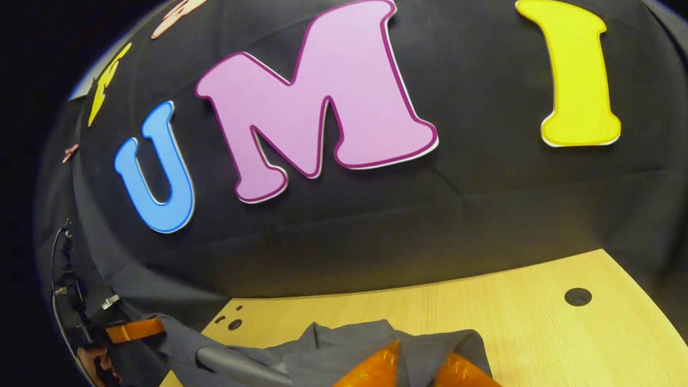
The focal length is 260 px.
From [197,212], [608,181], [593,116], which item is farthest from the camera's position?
[197,212]

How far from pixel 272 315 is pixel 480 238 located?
22.42 inches

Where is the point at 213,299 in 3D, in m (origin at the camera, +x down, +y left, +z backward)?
(0.388, 0.496, -0.766)

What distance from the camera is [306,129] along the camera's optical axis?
1.229 feet

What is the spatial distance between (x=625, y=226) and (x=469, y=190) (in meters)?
0.40

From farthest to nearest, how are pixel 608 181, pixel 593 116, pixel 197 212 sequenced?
pixel 197 212 → pixel 608 181 → pixel 593 116

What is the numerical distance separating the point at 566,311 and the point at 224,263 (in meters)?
0.77

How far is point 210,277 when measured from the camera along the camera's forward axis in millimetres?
673

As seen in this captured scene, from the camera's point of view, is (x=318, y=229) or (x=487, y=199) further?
(x=318, y=229)

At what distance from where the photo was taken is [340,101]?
34.5 cm

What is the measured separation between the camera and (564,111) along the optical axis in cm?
25.5

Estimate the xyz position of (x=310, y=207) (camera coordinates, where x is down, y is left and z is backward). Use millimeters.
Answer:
(26, 59, -446)

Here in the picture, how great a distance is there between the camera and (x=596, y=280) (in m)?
0.28

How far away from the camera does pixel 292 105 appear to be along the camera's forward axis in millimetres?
362

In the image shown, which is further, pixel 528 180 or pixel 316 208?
pixel 316 208

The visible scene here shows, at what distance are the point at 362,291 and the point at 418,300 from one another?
14.4 centimetres

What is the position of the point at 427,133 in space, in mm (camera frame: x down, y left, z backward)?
(-98, -110, -335)

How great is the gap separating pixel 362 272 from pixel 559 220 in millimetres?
419

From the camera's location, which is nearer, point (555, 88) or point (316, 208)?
point (555, 88)

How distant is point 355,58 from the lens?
0.31 meters

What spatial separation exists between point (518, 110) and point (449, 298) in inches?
16.21

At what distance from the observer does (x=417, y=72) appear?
0.30 m

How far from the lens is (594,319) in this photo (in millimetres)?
205
